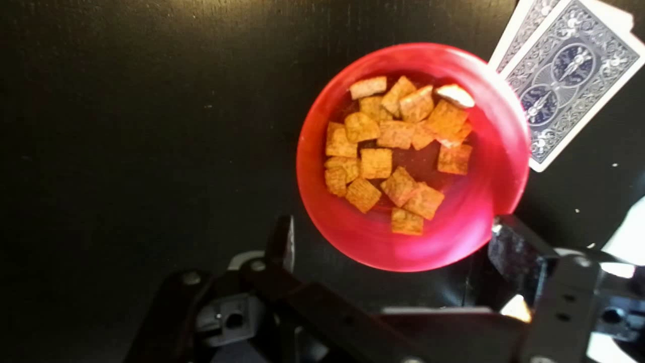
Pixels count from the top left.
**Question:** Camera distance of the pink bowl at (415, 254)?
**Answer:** 21.7cm

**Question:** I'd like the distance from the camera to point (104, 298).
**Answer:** 27.6cm

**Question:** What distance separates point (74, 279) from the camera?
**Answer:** 27.2cm

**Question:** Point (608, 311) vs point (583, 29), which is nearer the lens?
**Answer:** Point (608, 311)

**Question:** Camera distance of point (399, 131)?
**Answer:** 21.8cm

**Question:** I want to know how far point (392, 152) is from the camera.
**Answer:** 23.1cm

